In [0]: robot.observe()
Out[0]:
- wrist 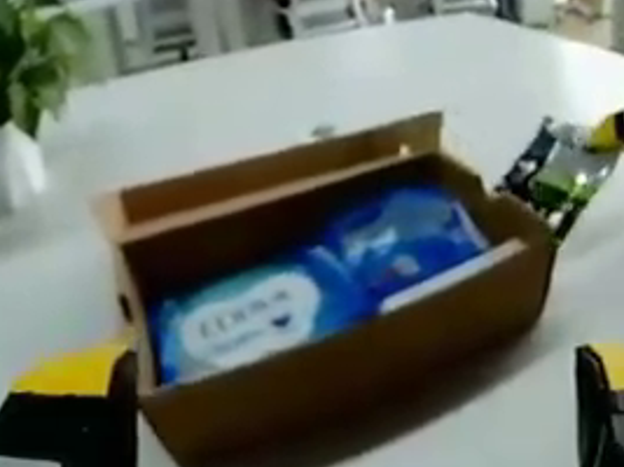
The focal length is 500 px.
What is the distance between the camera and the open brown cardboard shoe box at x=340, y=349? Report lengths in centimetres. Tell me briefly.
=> 28.2 cm, roughly.
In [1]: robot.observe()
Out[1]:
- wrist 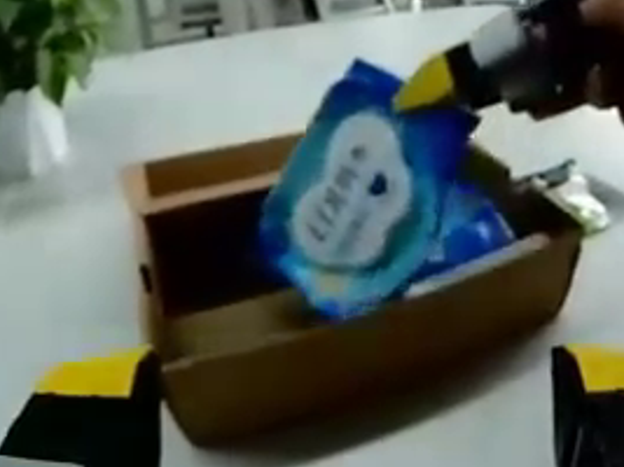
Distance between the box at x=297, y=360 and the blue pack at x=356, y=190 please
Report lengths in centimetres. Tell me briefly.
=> Close to 11.6 cm.
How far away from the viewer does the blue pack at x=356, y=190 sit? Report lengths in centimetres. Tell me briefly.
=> It's roughly 31.9 cm from the lens.
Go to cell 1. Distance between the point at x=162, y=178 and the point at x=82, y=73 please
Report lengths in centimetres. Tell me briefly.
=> About 21.1 cm apart.
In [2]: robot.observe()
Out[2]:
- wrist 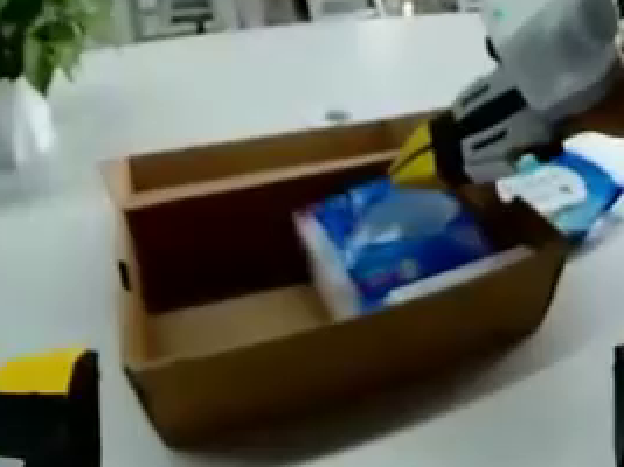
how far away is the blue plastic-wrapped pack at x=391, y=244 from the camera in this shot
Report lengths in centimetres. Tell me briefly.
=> About 34.2 cm from the camera.
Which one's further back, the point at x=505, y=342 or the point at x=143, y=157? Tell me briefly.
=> the point at x=143, y=157
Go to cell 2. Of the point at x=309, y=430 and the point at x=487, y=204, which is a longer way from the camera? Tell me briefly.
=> That would be the point at x=487, y=204.
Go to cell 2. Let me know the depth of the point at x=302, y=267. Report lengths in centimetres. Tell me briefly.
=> Close to 42.5 cm.
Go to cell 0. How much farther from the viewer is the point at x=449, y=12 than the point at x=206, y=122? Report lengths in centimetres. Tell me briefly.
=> 219.6 cm.
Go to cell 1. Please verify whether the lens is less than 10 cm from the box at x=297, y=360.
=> no
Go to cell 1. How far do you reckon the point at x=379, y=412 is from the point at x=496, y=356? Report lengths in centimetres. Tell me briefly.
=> approx 9.5 cm
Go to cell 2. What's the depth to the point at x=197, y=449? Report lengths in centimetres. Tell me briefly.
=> Maybe 29.4 cm.
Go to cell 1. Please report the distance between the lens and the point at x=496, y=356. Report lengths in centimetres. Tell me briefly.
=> Roughly 33.6 cm.
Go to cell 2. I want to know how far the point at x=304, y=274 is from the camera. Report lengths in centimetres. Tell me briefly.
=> I'd estimate 42.4 cm.
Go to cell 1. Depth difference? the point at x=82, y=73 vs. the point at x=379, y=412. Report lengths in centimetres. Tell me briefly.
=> My estimate is 25.7 cm.
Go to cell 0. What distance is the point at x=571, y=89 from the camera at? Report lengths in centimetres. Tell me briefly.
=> Maybe 73.5 cm.
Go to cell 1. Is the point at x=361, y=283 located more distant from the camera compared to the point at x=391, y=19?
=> no
